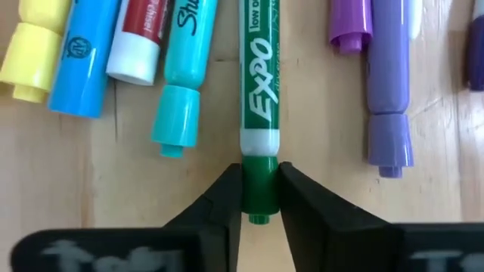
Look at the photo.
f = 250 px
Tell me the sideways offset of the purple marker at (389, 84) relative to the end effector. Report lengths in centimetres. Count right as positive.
5.3
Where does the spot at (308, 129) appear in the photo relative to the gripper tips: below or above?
Above
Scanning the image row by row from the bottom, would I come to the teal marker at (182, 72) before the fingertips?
No
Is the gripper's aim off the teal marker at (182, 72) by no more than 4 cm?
No
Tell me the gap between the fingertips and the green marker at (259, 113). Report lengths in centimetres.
3.0
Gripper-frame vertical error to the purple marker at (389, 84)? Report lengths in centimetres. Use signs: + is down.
-4.0
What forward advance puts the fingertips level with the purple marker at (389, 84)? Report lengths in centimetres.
1.0
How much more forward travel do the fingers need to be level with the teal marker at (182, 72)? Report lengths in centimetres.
0.6
